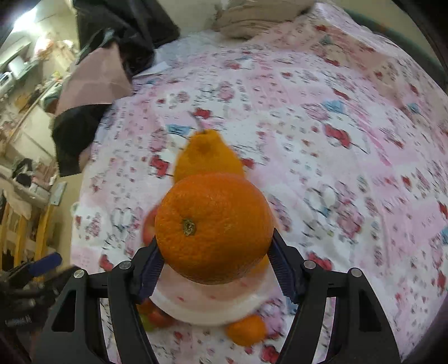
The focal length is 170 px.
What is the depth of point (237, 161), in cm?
19.0
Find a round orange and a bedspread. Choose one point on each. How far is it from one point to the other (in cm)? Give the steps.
Round orange: pixel (215, 225), depth ≈ 7.7 cm
Bedspread: pixel (332, 119), depth ≈ 25.3 cm
Gap across the image ≈ 25.9 cm
Depth gap = 25.3 - 7.7 = 17.6 cm
Distance = √(gap across the image² + depth gap²) = √(25.9² + 17.6²) = 31.3 cm
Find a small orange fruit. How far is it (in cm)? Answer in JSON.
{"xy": [248, 331], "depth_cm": 13.6}
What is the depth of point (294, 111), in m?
0.286
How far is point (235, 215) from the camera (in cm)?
7.8
